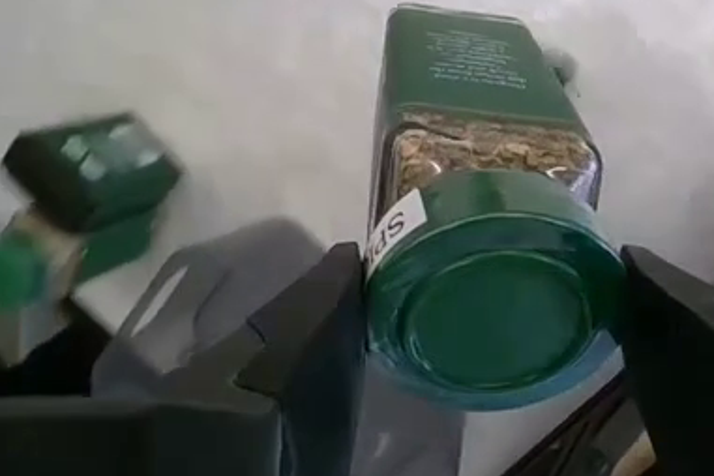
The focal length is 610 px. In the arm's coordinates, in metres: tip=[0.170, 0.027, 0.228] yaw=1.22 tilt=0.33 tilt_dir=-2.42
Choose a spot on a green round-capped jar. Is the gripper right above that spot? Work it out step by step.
Green round-capped jar: pixel (484, 203)
Going straight down, the gripper lands at: (494, 272)
Gap right in the picture ≈ 0.001 m
Gap up in the picture ≈ 0.017 m
Picture right, in the arm's axes = (cos(yaw), sin(yaw)) = (cos(1.22), sin(1.22)) = (0.344, 0.939)
Picture up, in the arm's axes = (-sin(yaw), cos(yaw)) = (-0.939, 0.344)
Move = gap right × picture right + gap up × picture up = 0.001 × (0.344, 0.939) + 0.017 × (-0.939, 0.344) = (-0.016, 0.007) m
Target = tip + move = (0.170, 0.027) + (-0.016, 0.007) = (0.154, 0.034) m
Length of the move = √((-0.016)² + 0.007²) = 0.017 m
Lined up (within 0.02 m)? 0.017 < 0.02, so yes
